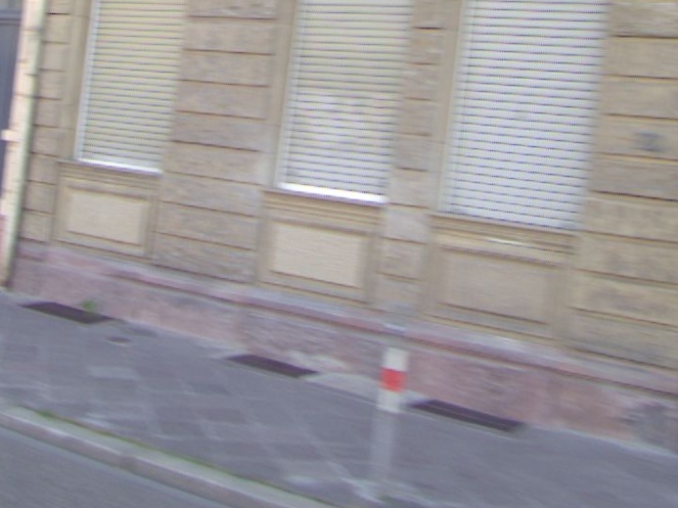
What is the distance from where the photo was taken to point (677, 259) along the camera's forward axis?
6.82 meters

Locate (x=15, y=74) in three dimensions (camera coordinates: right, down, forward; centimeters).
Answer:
(-327, -174, 991)

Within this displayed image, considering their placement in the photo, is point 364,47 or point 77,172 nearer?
point 364,47

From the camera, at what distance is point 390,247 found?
7.78 metres

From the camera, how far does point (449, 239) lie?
761cm

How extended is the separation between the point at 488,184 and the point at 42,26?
15.0ft

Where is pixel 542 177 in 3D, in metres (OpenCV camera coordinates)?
(1.48, -0.55, 7.50)

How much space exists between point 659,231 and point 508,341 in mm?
1273

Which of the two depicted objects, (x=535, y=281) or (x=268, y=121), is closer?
(x=535, y=281)

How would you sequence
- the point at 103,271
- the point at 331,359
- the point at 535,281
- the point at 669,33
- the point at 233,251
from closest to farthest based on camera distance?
the point at 669,33, the point at 535,281, the point at 331,359, the point at 233,251, the point at 103,271

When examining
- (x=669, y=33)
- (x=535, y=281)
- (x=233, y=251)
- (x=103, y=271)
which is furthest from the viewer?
(x=103, y=271)

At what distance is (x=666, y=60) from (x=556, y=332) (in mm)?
1935

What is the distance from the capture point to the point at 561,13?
24.4ft

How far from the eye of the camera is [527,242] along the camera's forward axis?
735 cm

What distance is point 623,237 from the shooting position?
7027 millimetres

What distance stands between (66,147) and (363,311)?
3465mm

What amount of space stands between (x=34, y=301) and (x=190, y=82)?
245cm

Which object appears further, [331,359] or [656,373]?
[331,359]

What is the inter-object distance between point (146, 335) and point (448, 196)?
270 cm

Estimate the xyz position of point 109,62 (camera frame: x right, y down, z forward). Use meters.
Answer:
(-2.18, -1.75, 9.41)

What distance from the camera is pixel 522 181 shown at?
757cm

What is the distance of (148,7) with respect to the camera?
9175 millimetres

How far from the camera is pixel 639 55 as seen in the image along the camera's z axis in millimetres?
6905
